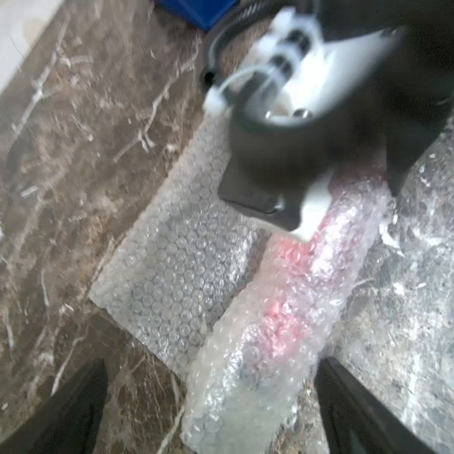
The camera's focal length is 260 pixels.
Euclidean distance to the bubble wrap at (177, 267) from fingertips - 146 mm
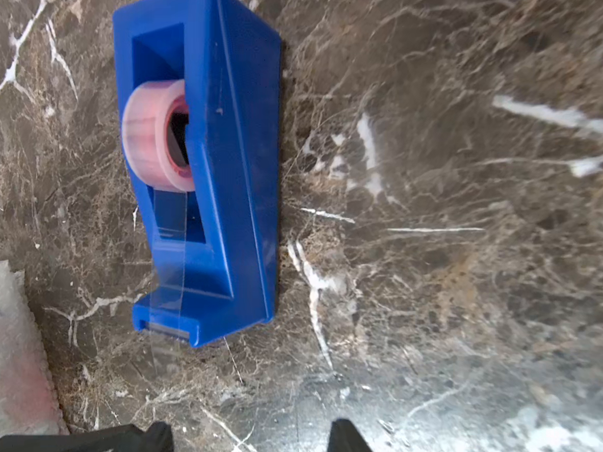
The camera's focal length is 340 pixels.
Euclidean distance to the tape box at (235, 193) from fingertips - 97 mm
